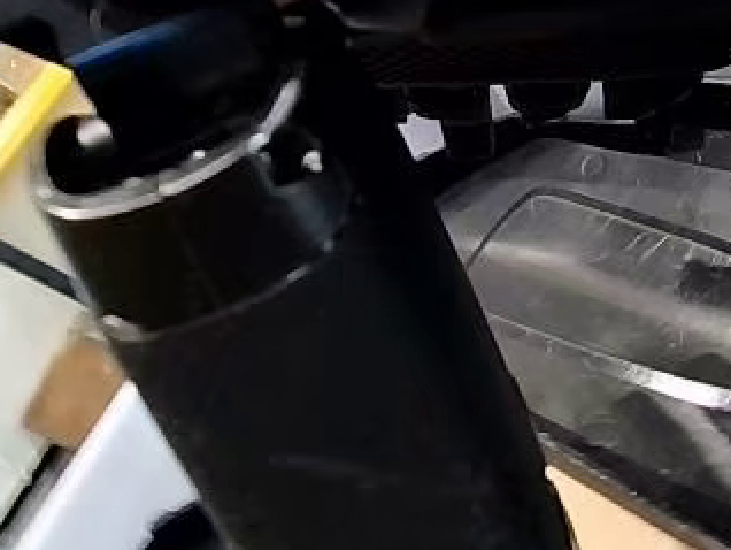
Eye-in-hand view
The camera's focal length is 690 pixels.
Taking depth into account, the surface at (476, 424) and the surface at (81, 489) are thirty-three centimetres apart.
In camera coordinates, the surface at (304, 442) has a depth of six centimetres.
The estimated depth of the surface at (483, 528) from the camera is six centimetres.
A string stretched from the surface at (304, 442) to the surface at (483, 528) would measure two centimetres.
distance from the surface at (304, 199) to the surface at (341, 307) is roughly one centimetre
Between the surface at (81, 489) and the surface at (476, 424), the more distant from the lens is the surface at (81, 489).
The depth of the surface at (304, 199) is five centimetres.
